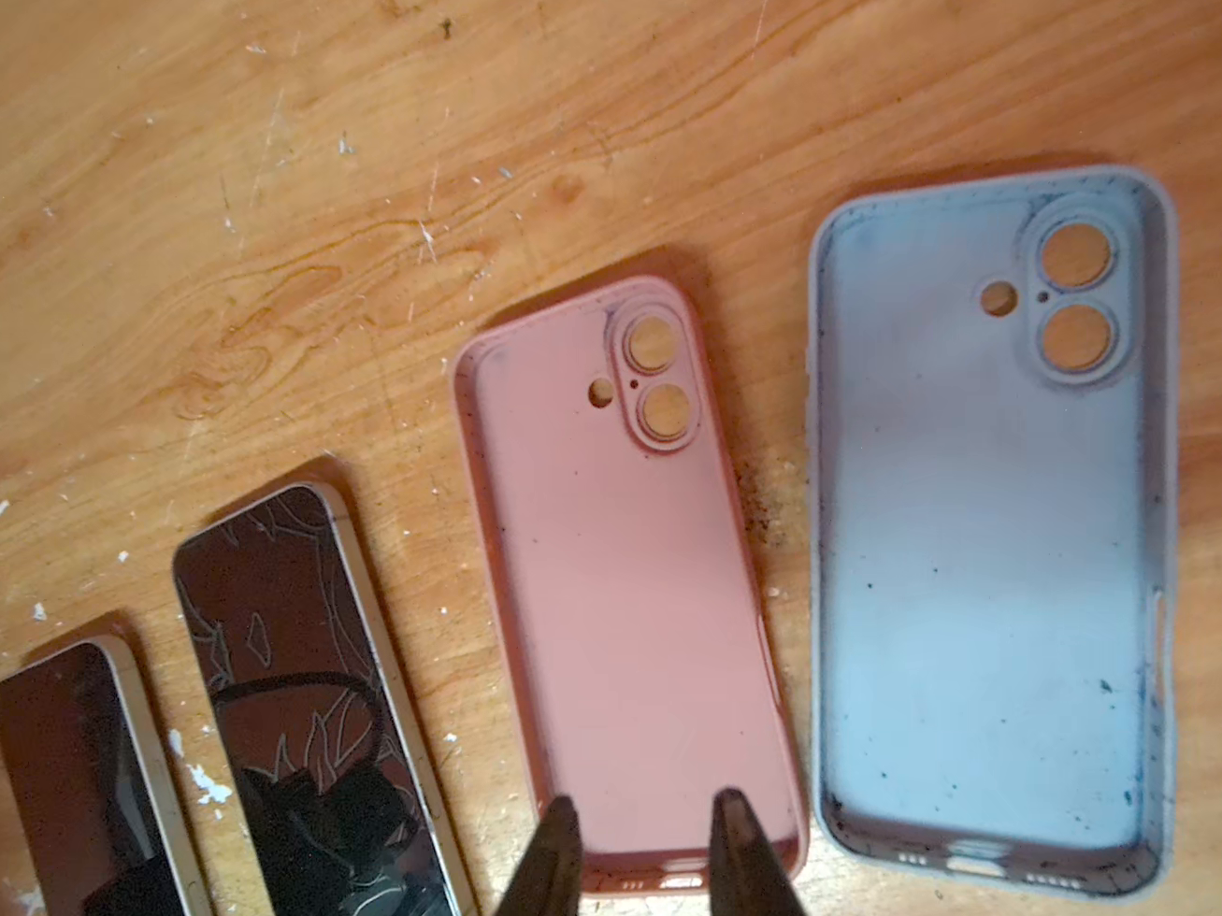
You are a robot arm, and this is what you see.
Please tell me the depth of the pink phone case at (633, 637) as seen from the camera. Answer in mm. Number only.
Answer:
173
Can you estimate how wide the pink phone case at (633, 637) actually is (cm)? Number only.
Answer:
7.4
